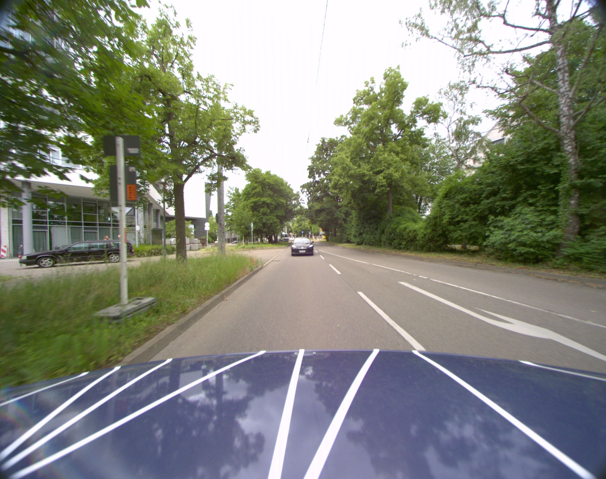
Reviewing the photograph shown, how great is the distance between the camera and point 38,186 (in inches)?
129

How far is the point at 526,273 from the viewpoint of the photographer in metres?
7.82

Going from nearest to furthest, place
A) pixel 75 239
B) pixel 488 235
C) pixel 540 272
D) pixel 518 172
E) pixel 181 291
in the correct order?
1. pixel 181 291
2. pixel 540 272
3. pixel 518 172
4. pixel 488 235
5. pixel 75 239

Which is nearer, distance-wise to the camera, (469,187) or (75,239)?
(469,187)

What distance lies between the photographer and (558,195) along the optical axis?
7682 millimetres

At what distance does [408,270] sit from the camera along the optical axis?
1019 centimetres

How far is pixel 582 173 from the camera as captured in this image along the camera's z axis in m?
6.89

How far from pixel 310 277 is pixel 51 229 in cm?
2894

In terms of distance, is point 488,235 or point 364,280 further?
point 488,235

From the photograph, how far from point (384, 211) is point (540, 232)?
1276 cm

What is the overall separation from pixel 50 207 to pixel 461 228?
14.4 metres

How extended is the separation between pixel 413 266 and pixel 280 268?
22.8ft

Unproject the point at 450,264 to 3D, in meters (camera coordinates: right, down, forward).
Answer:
(7.34, 1.23, 10.99)

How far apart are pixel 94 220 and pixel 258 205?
19759 millimetres

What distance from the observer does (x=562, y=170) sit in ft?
23.7

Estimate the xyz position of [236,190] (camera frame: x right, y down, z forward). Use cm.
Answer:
(-1227, -914, 4078)

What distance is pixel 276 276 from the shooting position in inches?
371

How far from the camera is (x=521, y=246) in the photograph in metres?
7.92

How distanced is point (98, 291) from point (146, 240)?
1788 cm

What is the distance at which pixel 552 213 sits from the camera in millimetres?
7556

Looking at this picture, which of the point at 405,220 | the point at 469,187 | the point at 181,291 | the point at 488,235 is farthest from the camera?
the point at 405,220

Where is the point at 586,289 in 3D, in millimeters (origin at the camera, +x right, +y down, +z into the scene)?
(7967, 1400, 6220)

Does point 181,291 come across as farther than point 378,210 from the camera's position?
No
